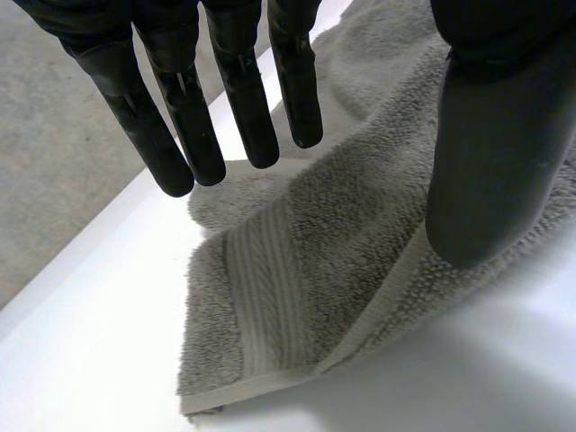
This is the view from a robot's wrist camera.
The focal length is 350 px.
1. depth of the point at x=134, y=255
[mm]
It's about 421 mm away.
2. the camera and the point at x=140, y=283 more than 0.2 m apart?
yes
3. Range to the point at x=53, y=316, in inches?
Estimated at 17.2 in.
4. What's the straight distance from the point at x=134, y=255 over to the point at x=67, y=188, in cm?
I'd say 28.3 cm.
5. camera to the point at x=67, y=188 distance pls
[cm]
60.1 cm or so.
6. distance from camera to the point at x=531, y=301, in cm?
17.9 cm, roughly.
